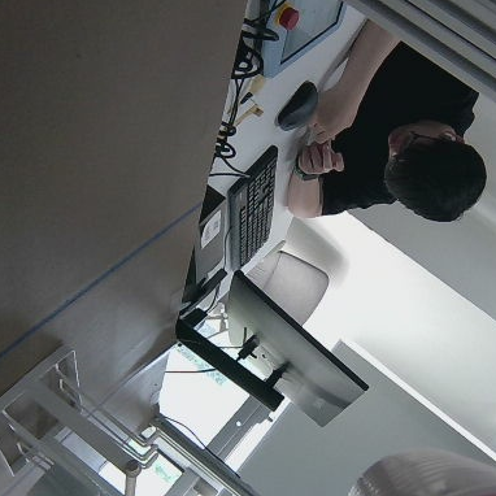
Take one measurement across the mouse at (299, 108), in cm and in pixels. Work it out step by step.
Physical span ≈ 10.2 cm
Edge pixels: (283, 129), (316, 88)
Span in pixels = √((316 - 283)² + (129 - 88)²) = 53 px
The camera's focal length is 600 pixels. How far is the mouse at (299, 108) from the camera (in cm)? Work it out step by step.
Depth = focal length · physical span / span in pixels = 600 · 10.2 / 53 = 115.5 cm
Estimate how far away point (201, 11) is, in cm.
53.5
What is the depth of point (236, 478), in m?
1.401
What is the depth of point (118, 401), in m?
1.118
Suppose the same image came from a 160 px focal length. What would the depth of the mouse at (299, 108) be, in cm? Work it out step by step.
Depth = focal length · physical span / span in pixels = 160 · 10.2 / 53 = 30.8 cm
